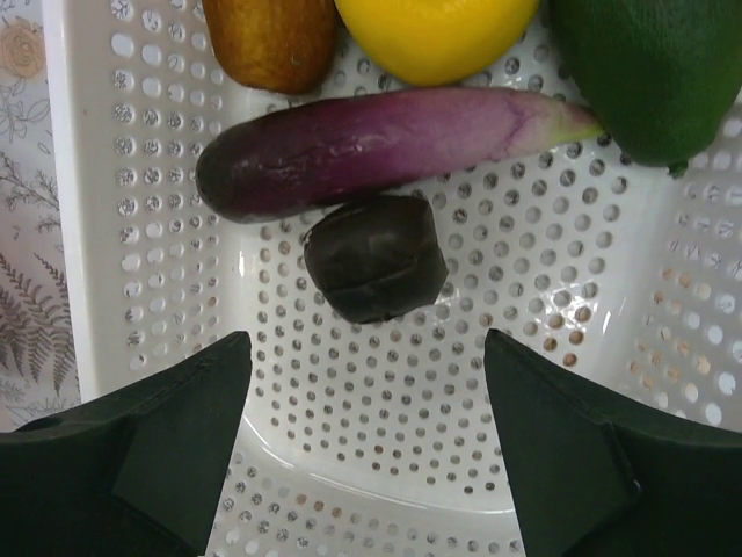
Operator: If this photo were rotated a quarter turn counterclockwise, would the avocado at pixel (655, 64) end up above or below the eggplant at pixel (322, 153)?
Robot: Above.
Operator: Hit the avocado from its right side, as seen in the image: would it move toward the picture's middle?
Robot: Yes.
